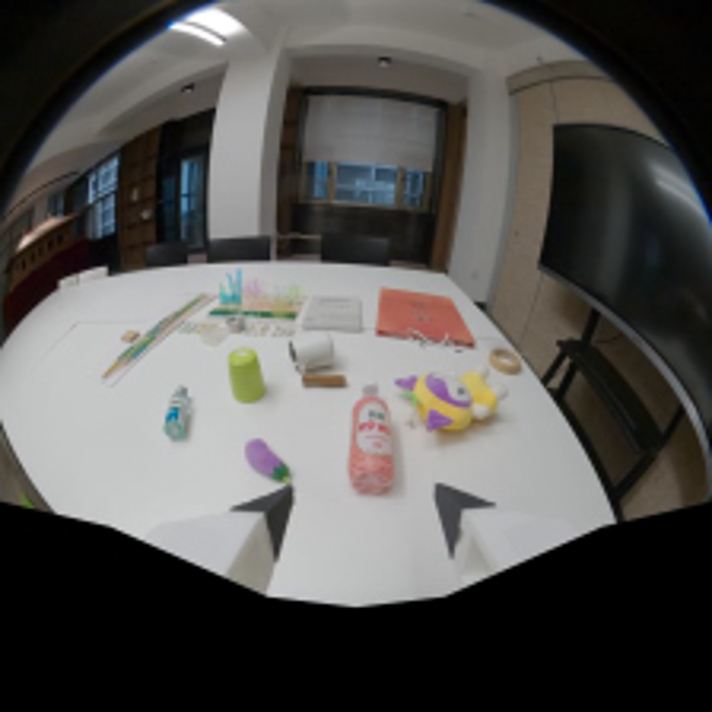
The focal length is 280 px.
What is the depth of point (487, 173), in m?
2.144
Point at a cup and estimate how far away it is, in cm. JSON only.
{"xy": [246, 373], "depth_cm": 48.1}
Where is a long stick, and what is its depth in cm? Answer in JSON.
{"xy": [154, 338], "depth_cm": 67.6}
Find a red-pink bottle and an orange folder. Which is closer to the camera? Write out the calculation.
Red-pink bottle: pixel (373, 440), depth ≈ 38.2 cm
Orange folder: pixel (424, 316), depth ≈ 88.6 cm
Compare the depths: 38.2 < 88.6
Answer: red-pink bottle
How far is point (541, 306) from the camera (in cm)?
191.0
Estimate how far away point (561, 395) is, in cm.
136.8
